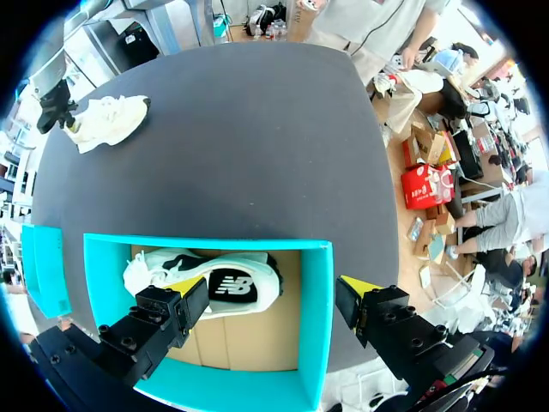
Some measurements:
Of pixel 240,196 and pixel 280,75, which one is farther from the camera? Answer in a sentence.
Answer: Of the two, pixel 280,75 and pixel 240,196, the farther is pixel 280,75.
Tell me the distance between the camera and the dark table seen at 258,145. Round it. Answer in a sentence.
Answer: Looking through the camera, the dark table seen at 258,145 is about 14 in away.
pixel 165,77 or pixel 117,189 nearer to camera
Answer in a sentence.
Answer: Between pixel 117,189 and pixel 165,77, the nearer to the camera turns out to be pixel 117,189.
